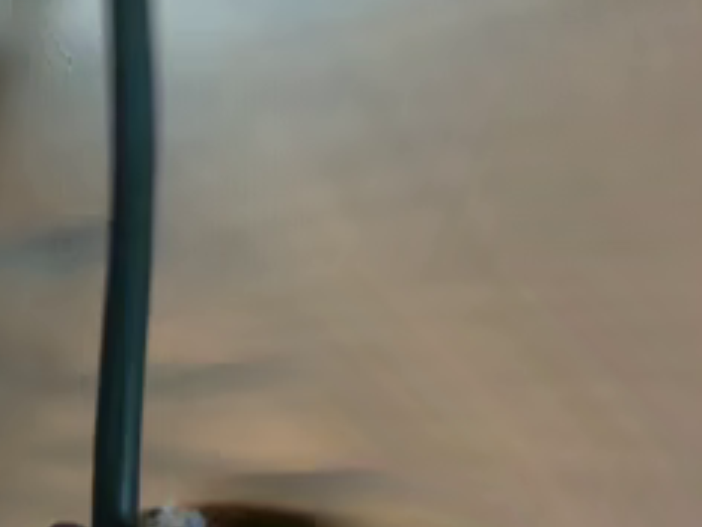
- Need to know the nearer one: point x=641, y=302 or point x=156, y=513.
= point x=156, y=513
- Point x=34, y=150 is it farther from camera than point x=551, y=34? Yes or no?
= no
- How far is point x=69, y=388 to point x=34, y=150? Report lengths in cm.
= 3.5
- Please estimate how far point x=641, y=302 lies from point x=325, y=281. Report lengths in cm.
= 5.7
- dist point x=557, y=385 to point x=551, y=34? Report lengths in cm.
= 5.9
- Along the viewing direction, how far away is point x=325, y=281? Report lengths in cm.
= 13.8
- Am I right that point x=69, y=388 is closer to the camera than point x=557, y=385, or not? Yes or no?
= yes
